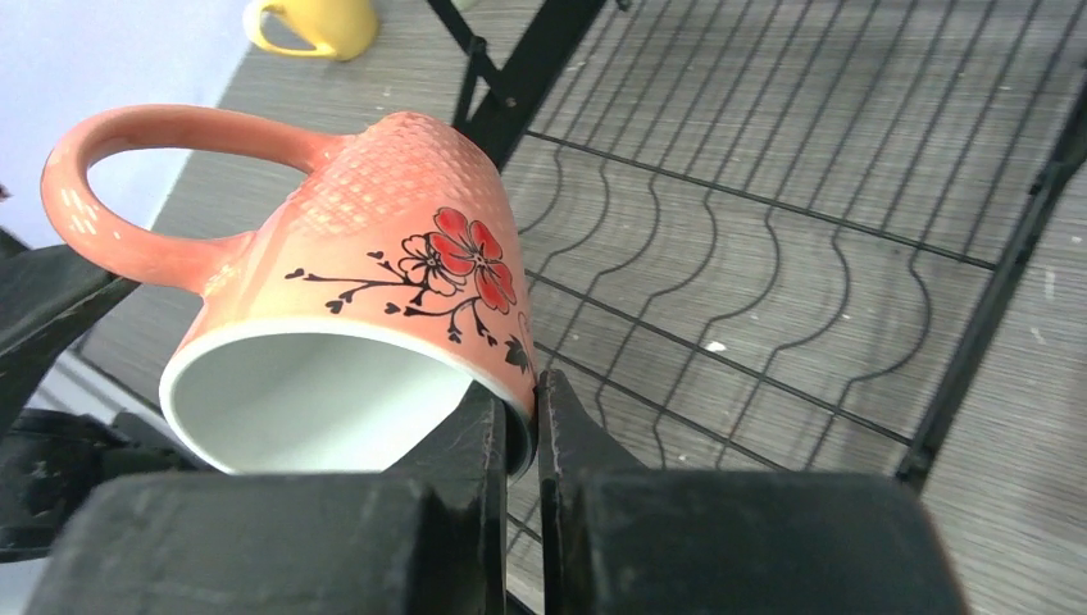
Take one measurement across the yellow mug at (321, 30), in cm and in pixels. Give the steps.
Real size ≈ 11.5 cm
Endpoints: (246, 30), (377, 30)
Size in the image = 377 − 246 = 131 px
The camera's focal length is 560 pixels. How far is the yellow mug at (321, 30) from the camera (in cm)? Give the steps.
Depth = focal length × real size / size in the image = 560 × 11.5 / 131 = 49.2 cm
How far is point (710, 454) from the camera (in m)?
0.271
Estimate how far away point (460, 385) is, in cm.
16.4
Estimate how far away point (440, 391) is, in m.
0.166
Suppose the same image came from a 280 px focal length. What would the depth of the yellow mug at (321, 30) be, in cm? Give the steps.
Depth = focal length × real size / size in the image = 280 × 11.5 / 131 = 24.6 cm
